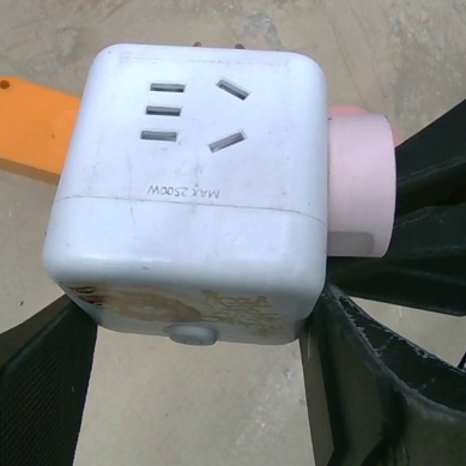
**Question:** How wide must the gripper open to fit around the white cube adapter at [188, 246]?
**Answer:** 3.0 in

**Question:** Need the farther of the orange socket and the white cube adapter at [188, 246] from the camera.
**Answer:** the orange socket

